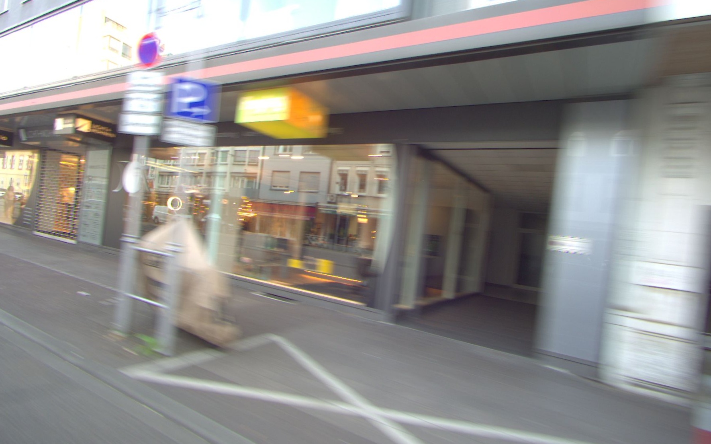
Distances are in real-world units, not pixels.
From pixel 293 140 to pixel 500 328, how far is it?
205 inches

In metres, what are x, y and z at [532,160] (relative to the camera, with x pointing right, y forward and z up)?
(3.21, 7.16, 1.06)

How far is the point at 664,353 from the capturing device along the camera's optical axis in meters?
4.49

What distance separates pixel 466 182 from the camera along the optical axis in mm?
9281

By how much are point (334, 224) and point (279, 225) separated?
18.1 feet

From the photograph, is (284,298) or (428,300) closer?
(284,298)

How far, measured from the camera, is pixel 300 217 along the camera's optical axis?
15058 millimetres

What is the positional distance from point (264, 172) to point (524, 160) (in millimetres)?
8670

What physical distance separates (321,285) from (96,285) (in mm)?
4596

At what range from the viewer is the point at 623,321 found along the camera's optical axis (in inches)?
191

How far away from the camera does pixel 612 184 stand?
4.98m

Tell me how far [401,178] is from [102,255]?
9090mm

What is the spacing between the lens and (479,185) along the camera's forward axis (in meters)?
10.4

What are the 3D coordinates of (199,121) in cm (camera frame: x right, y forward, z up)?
(-165, 421, 102)

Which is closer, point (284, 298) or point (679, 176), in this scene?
point (679, 176)

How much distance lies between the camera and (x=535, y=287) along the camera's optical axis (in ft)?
49.2

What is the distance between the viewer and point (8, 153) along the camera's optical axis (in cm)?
1667

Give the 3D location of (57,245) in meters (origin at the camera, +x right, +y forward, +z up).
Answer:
(-9.10, 11.99, -0.70)

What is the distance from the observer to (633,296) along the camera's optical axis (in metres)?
4.90

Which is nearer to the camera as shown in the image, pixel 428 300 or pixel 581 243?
pixel 581 243

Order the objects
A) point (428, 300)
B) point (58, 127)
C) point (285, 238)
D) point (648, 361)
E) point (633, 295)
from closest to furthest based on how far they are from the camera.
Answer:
point (648, 361), point (633, 295), point (428, 300), point (58, 127), point (285, 238)

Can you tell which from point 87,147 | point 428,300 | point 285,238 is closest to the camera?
point 428,300

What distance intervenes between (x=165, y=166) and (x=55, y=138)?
370 centimetres
